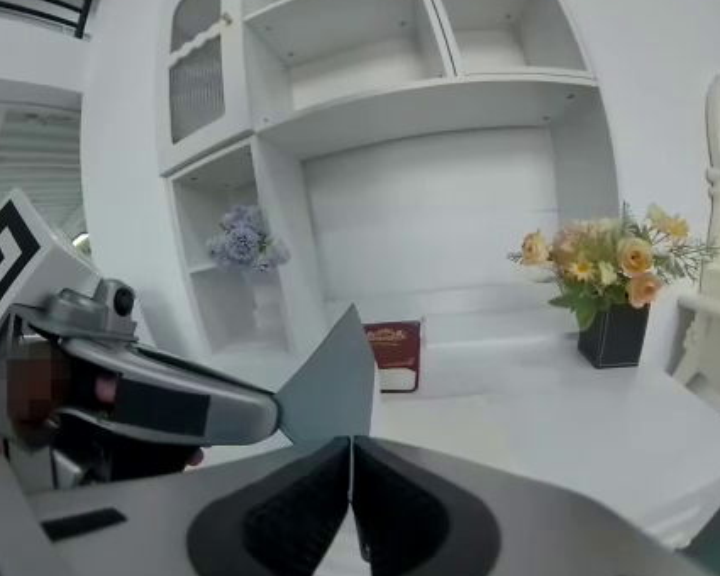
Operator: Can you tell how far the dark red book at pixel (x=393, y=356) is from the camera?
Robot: 0.42m
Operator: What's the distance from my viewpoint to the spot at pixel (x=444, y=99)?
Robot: 0.45m
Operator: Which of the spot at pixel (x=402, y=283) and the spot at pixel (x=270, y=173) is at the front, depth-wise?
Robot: the spot at pixel (x=270, y=173)
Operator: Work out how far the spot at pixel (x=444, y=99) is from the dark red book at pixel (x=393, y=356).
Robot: 0.51m
